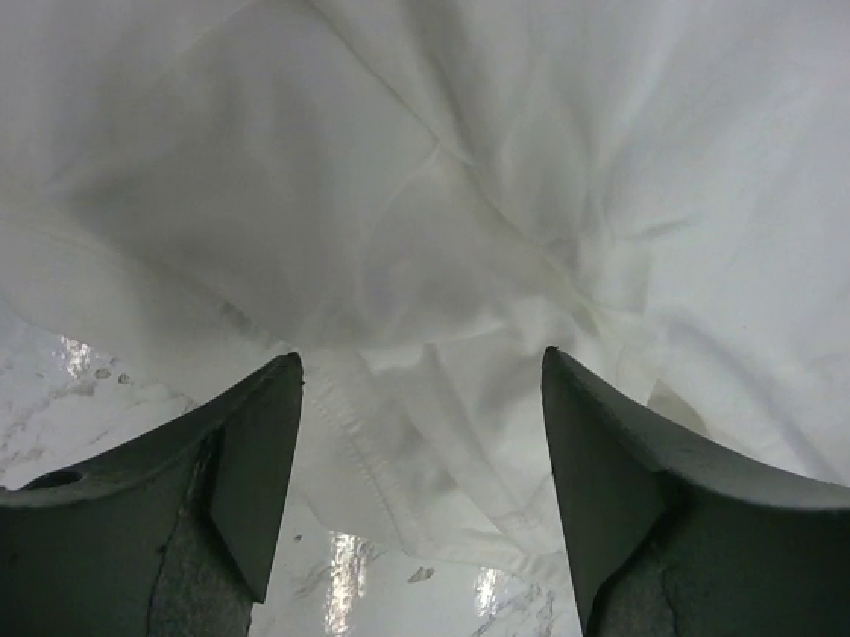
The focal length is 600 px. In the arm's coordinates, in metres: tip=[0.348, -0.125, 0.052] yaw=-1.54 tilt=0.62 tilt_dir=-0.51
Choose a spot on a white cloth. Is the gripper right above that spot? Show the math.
White cloth: pixel (415, 155)
Where the gripper would land: (376, 312)
Gap right in the picture ≈ 0.011 m
Gap up in the picture ≈ 0.048 m
Picture right, in the arm's axes = (cos(yaw), sin(yaw)) = (cos(-1.54), sin(-1.54)) = (0.031, -1.000)
Picture up, in the arm's axes = (-sin(yaw), cos(yaw)) = (1.000, 0.031)
Move = gap right * picture right + gap up * picture up = 0.011 * (0.031, -1.000) + 0.048 * (1.000, 0.031) = (0.048, -0.010) m
New position = tip + move = (0.348, -0.125) + (0.048, -0.010) = (0.396, -0.135) m
Distance to move = sqrt(0.048^2 + (-0.010)^2) = 0.049 m
Lined up (within 0.02 m)? 0.049 >= 0.02, so no
